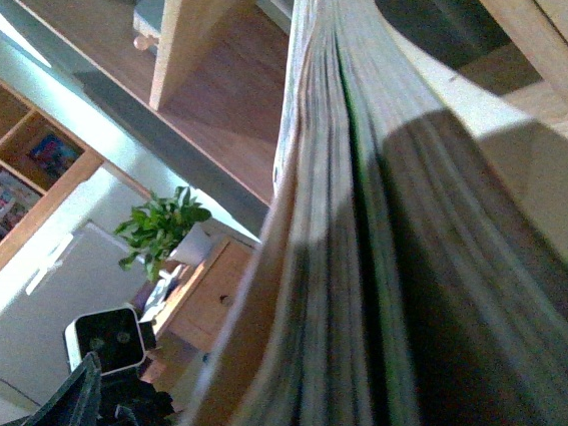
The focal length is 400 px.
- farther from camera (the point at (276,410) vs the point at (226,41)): The point at (226,41).
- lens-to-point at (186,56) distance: 23 inches.
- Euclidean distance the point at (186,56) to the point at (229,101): 7 inches.
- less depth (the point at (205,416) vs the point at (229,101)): The point at (205,416).
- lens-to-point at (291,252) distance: 3 inches.
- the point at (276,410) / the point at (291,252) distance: 1 inch.
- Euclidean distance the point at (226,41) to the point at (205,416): 31 inches.
